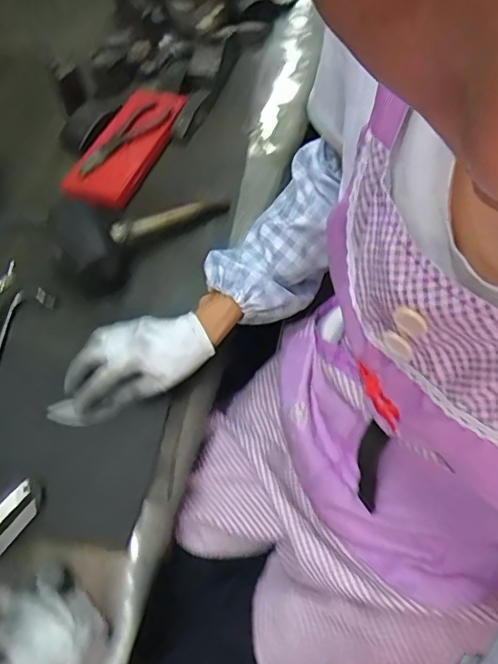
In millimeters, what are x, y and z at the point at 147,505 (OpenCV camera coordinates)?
(-95, 162, 457)

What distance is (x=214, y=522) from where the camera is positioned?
508 mm

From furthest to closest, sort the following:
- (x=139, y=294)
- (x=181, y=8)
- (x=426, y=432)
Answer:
(x=181, y=8)
(x=139, y=294)
(x=426, y=432)

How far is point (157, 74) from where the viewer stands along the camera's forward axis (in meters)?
0.913

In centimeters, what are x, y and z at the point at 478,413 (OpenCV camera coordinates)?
(12.5, 4.5, 26.7)

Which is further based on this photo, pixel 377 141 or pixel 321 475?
pixel 321 475

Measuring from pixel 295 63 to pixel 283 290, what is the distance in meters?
0.790

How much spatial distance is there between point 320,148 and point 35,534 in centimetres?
45.1

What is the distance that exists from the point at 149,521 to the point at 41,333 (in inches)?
10.61

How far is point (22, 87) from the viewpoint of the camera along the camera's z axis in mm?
1012

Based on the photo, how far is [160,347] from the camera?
49.1 centimetres

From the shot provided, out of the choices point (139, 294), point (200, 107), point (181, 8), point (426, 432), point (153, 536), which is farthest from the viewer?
point (181, 8)

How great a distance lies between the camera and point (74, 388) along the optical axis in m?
0.500

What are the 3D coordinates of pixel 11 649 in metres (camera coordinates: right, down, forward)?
(-0.166, 0.223, 0.342)

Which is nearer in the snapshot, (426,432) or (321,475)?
(426,432)

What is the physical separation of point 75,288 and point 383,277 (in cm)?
42.0

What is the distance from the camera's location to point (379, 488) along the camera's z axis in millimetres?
406

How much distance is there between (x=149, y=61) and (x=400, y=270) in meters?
0.851

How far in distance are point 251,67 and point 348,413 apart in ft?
2.844

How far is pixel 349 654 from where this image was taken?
1.416ft

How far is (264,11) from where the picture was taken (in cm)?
106.9

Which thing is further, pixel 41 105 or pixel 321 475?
pixel 41 105

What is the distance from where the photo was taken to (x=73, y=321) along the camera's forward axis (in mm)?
585
